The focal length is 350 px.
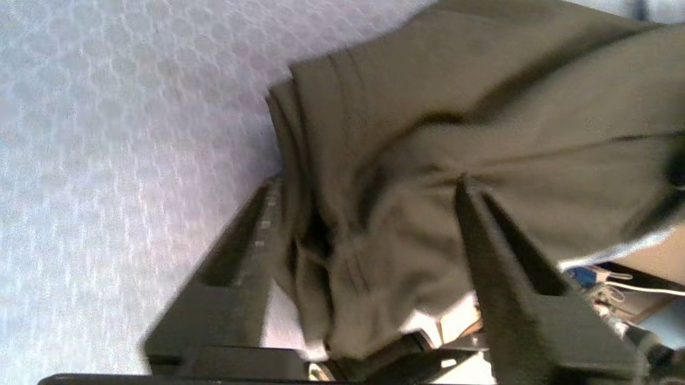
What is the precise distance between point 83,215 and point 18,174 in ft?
0.068

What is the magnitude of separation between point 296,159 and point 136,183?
5.9 cm

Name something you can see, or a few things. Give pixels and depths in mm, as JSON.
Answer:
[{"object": "garment", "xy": [481, 79], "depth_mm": 159}]

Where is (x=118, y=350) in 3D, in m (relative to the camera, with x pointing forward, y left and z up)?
(0.135, 0.088, -0.060)

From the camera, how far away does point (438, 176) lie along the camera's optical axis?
0.491 feet

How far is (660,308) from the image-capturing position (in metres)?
1.145

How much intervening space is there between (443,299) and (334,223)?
88mm

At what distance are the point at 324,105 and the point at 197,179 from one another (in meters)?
0.059

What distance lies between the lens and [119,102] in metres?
0.117

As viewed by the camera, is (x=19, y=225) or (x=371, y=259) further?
(x=371, y=259)

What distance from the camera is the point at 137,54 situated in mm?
118

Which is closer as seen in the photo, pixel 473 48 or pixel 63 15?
pixel 63 15

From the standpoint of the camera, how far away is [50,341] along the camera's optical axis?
0.122 metres

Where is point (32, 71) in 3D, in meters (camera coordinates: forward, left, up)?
(0.104, 0.094, 0.039)

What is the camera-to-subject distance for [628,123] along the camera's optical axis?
0.733 feet

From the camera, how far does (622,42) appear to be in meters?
0.197

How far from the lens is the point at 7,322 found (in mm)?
113
